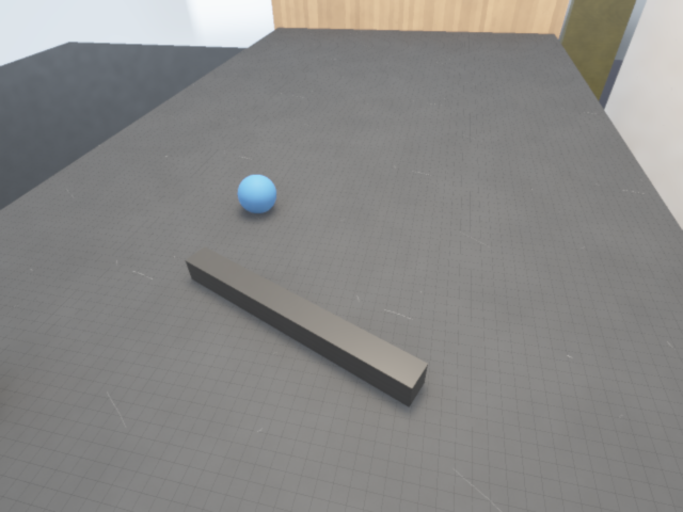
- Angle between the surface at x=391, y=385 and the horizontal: 90°
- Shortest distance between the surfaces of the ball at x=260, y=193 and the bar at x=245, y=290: 0.074 m
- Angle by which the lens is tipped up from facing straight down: 50°
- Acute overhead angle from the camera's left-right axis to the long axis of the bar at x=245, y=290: 35°
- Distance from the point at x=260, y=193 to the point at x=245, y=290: 0.129 m
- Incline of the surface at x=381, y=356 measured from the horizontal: 0°
